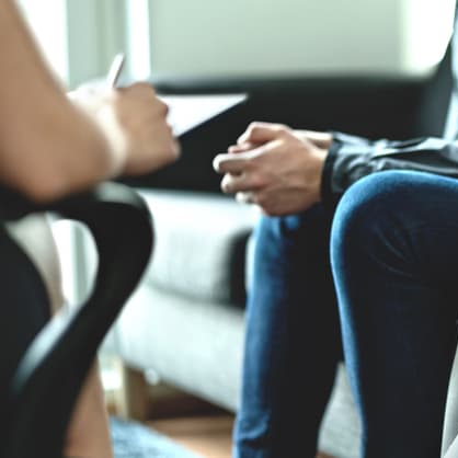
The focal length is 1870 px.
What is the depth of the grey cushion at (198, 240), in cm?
317.5
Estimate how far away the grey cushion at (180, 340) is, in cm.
328.1
